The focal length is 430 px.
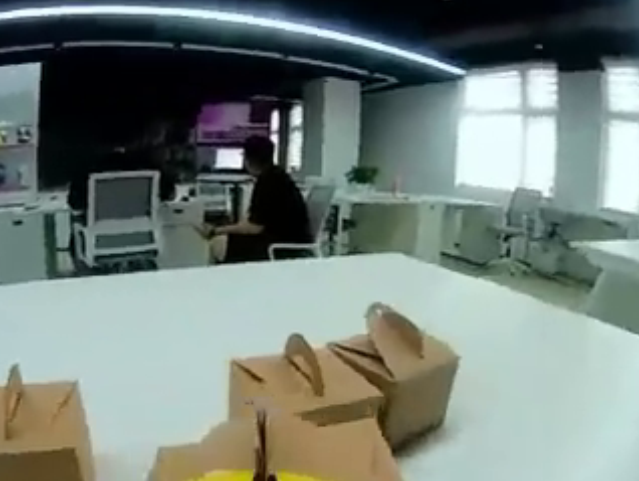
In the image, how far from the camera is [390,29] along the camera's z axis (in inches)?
173.50

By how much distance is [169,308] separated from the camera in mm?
711

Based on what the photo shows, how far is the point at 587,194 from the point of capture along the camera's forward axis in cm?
404.4

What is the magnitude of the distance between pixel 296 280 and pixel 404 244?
11.314ft

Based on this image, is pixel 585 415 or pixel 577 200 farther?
pixel 577 200

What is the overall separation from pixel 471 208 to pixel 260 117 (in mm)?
2849

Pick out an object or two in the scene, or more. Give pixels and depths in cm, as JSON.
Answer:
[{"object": "lone box", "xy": [23, 451], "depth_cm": 18.9}]

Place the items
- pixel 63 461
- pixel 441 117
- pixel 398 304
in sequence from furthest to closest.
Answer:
pixel 441 117, pixel 398 304, pixel 63 461

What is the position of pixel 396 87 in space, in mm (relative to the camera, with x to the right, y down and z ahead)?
(1260, -2381, 6288)

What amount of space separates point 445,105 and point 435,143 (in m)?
0.574

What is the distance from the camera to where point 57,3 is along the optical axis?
2.707 m

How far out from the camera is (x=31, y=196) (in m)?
3.060

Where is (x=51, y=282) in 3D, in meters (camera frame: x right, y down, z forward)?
(-0.596, 0.086, 0.810)

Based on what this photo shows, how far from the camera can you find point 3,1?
2400mm

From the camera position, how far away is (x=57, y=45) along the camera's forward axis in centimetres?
381.8

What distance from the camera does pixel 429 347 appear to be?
0.388m

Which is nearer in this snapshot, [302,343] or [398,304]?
[302,343]

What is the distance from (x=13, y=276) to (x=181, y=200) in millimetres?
1396
